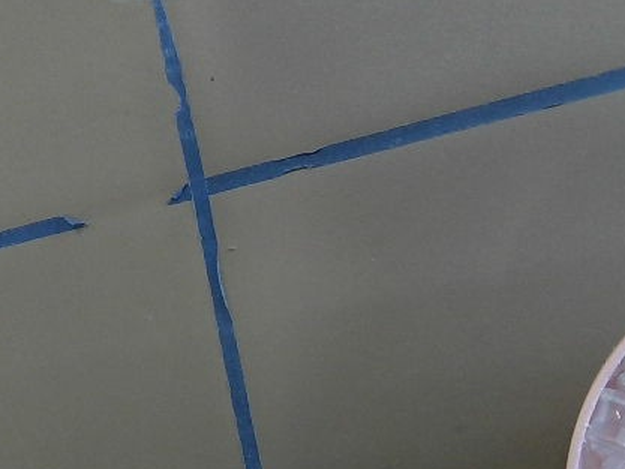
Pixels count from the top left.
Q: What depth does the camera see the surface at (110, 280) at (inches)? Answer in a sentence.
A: From where the picture was taken, the surface at (110, 280) is about 15.8 in away.
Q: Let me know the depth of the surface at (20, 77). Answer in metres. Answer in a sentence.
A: The distance between the lens and the surface at (20, 77) is 0.419 m.
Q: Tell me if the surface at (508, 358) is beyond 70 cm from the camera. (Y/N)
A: N.
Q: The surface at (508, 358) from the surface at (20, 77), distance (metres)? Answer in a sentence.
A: The straight-line distance between the surface at (508, 358) and the surface at (20, 77) is 0.325 m.
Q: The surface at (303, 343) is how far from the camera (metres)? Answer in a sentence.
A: The estimated depth of the surface at (303, 343) from the camera is 0.375 m.
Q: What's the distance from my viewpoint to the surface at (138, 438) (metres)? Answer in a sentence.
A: Relative to the camera, the surface at (138, 438) sits at a depth of 0.396 m.
